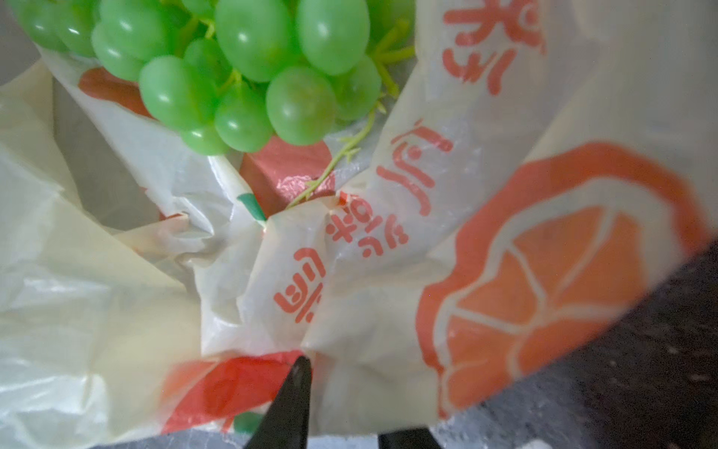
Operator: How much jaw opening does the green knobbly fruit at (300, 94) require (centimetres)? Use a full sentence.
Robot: The real-world width of the green knobbly fruit at (300, 94) is close to 1.8 centimeters.
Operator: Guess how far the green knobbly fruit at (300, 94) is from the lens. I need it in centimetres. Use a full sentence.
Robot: The image puts the green knobbly fruit at (300, 94) at a depth of 6.4 centimeters.
